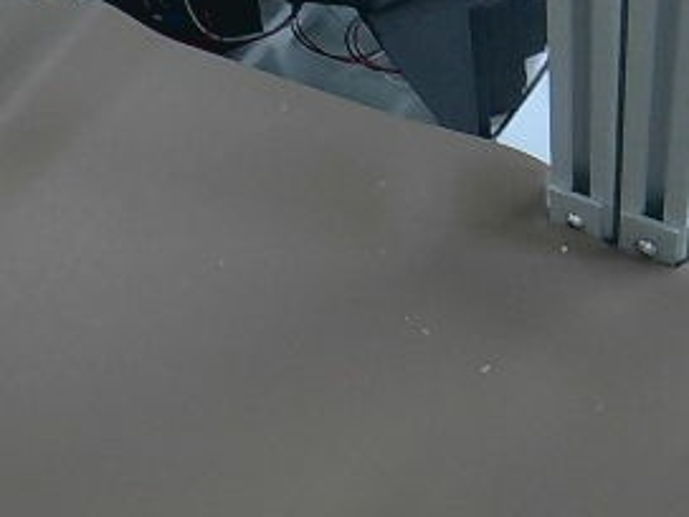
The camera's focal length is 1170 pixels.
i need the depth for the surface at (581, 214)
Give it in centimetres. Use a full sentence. The surface at (581, 214) sits 59.2 centimetres from the camera.
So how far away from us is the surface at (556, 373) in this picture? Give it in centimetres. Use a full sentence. The distance from the camera to the surface at (556, 373) is 54.3 centimetres.
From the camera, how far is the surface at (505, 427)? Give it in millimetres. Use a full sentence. The surface at (505, 427) is at a depth of 526 millimetres.
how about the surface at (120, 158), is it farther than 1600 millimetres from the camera no
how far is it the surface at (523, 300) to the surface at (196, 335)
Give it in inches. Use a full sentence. The straight-line distance between the surface at (523, 300) and the surface at (196, 335) is 6.5 inches.
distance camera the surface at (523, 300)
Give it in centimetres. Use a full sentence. The surface at (523, 300) appears at a camera distance of 58.1 centimetres.
